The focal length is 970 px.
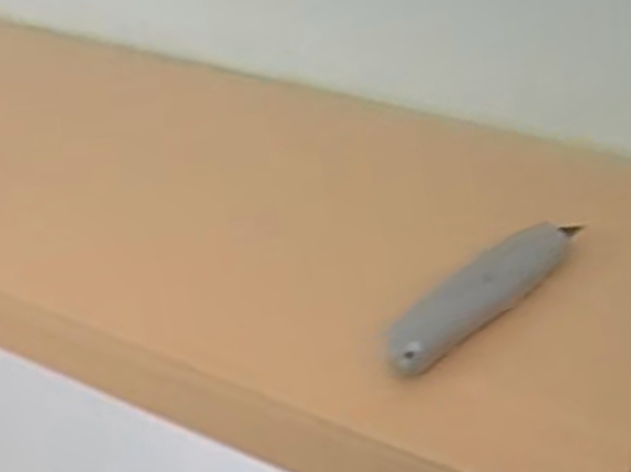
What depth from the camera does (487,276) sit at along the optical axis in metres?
0.47

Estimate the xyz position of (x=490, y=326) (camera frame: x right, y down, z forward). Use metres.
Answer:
(0.085, 0.044, 0.469)

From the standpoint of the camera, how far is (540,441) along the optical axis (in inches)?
15.87

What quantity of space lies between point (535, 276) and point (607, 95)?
0.30 metres

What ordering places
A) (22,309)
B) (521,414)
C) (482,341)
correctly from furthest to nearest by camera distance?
(22,309)
(482,341)
(521,414)

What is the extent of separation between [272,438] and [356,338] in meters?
0.12

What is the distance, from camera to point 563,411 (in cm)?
41.6

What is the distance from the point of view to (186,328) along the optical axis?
1.869 ft

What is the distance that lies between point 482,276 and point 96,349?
0.631ft

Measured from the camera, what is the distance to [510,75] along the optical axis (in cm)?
80.8

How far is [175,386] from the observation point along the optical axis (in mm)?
460

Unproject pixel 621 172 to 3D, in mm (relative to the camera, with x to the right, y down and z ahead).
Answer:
(175, -37, 551)

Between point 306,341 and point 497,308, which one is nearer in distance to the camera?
point 497,308

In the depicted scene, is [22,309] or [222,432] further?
[22,309]

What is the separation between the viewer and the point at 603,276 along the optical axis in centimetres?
48.5

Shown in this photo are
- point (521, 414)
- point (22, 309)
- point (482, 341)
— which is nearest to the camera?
point (521, 414)

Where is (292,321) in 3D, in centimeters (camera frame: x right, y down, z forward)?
(-1.3, 4.9, 56.0)

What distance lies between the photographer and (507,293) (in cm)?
47.5

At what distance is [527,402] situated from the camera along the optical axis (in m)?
0.42

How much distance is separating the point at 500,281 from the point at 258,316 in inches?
6.27

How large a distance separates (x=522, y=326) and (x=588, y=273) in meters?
0.05

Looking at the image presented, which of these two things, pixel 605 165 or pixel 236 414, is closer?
pixel 236 414

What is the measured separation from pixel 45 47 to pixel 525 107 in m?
0.41
